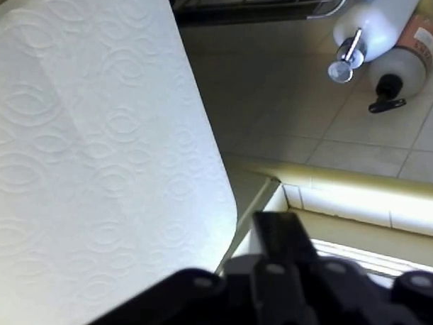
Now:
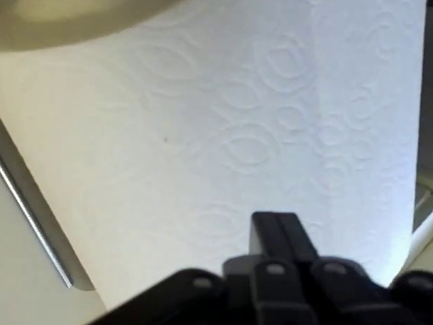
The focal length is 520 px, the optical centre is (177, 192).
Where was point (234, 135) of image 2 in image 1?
out of view
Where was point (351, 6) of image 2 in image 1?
[79, 52]
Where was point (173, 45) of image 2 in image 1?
out of view
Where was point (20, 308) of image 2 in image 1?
out of view
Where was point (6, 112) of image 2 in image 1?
out of view
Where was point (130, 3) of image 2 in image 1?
out of view
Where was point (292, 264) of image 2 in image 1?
on the gripper
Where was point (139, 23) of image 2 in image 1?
out of view
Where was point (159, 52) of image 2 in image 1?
out of view
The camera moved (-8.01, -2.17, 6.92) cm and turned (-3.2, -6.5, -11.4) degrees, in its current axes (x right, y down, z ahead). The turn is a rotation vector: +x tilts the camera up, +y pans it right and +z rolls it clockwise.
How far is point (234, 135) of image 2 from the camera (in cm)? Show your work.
Same point in image 1: out of view, so can't triangulate
Depth by eye ≈ 21.1 cm
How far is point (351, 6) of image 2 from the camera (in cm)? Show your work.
Same point in image 1: (79, 52)
Lens distortion: small
With the camera's turn undone = (79, 52) rotated by (3.2, 6.5, 11.4) degrees = (170, 11)
Shift in x = 170 − 351 = -181 px
Pixels from centre = 170 − 177 = -7 px
Depth = (focal length × move right − pixels from centre × move ahead) / shift = (520 × (-8.01) − (-7) × 6.92) / (-181) = (-4165.2 − (-48.44)) / (-181) = -4116.76 / (-181) = 22.7 cm
